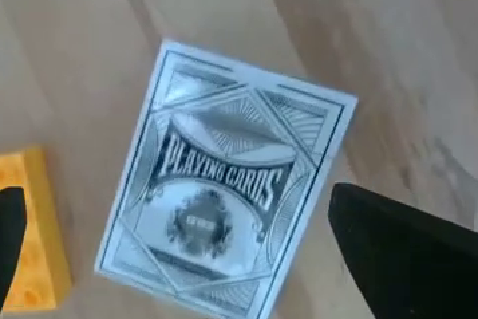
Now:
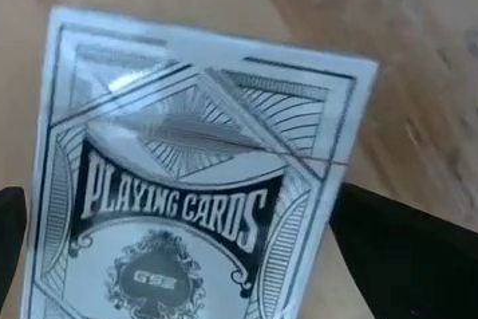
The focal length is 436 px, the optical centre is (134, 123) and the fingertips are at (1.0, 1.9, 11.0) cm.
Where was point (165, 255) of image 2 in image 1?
[210, 206]
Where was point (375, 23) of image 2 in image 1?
[360, 74]
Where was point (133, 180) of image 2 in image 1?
[197, 153]
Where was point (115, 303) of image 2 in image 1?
[171, 237]
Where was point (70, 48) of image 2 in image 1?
[170, 65]
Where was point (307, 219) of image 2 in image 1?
[305, 192]
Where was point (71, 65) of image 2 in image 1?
[170, 75]
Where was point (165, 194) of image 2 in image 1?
[216, 165]
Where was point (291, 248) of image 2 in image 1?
[293, 210]
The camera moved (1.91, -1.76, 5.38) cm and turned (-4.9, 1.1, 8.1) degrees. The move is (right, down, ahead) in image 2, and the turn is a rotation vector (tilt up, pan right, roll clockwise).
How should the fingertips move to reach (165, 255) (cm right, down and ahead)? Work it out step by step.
Same point in image 1: (210, 206)
Lens distortion: small
Corrected for the turn = (210, 206) rotated by (4.9, -1.1, -8.1) degrees = (209, 157)
Parallax in y = 157 - 255 = -98 px
Pixels from centre = 157 - 123 = 34 px
Depth = (focal length · move down - pixels from centre · move ahead) / parallax = (436 · (-1.76) - 34 · 5.38) / (-98) = (-767.36 - 182.92) / (-98) = -950.28 / (-98) = 9.7 cm
Right of the camera = (x - centre x) · depth / focal length = (165 - 134) · 9.7 / 436 = 0.7 cm
Down from the camera = (y - centre y) · depth / focal length = (255 - 123) · 9.7 / 436 = 2.9 cm
From the fingertips = (right, down, depth) - fingertips = (0.7, 2.9, 9.7) - (1.0, 1.9, 11.0) = (-0.3, 1.0, -1.3) cm
Would the fingertips close on that exact spot? yes
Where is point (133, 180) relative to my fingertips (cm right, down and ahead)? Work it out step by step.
Same point in image 1: (197, 153)
Lens distortion: small
Corrected for the turn = (197, 153) rotated by (4.9, -1.1, -8.1) degrees = (189, 107)
Parallax in y = 107 - 180 = -73 px
Pixels from centre = 107 - 123 = -16 px
Depth = (focal length · move down - pixels from centre · move ahead) / parallax = (436 · (-1.76) - (-16) · 5.38) / (-73) = (-767.36 - (-86.08)) / (-73) = -681.28 / (-73) = 9.3 cm
Right of the camera = (x - centre x) · depth / focal length = (133 - 134) · 9.3 / 436 = 0.0 cm
Down from the camera = (y - centre y) · depth / focal length = (180 - 123) · 9.3 / 436 = 1.2 cm
From the fingertips = (right, down, depth) - fingertips = (0.0, 1.2, 9.3) - (1.0, 1.9, 11.0) = (-1.0, -0.7, -1.7) cm
Would the fingertips close on that exact spot? maybe
